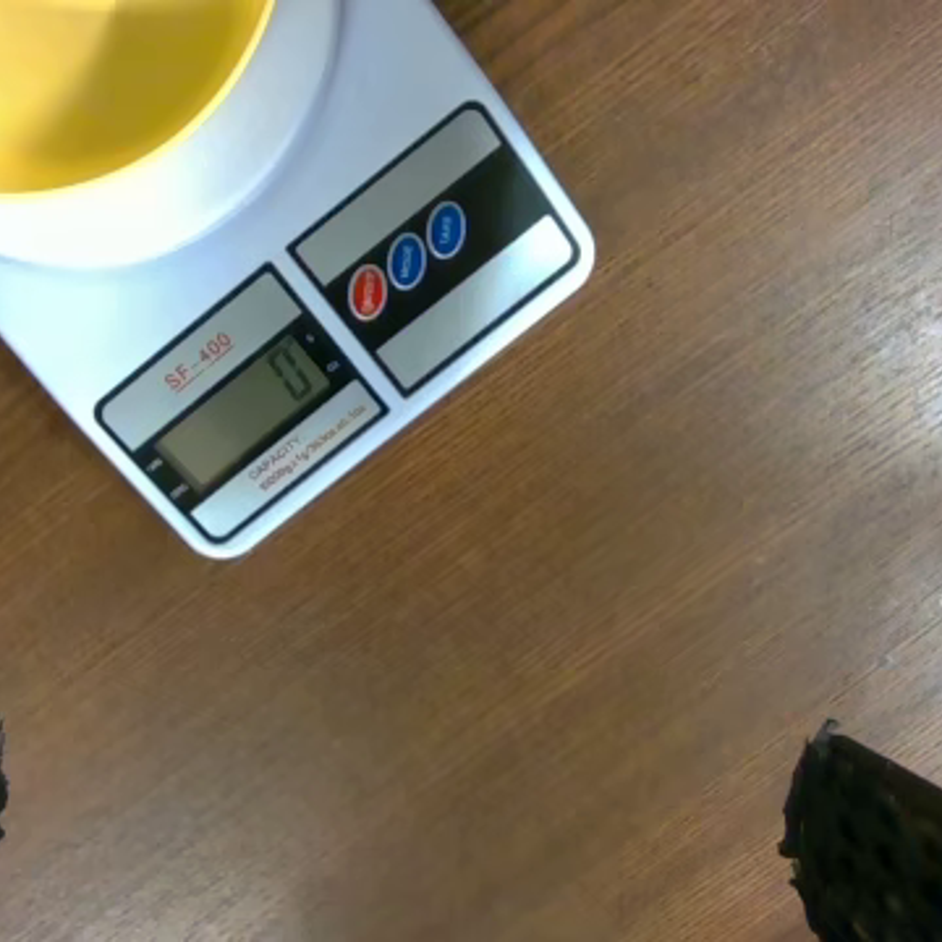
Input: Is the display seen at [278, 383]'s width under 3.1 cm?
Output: yes
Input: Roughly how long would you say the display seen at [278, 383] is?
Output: 5.1 cm
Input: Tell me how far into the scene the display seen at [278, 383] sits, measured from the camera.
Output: 25.0 cm
